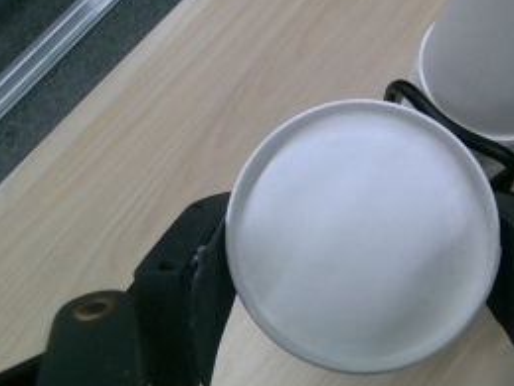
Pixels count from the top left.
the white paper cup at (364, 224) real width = 5.5 cm
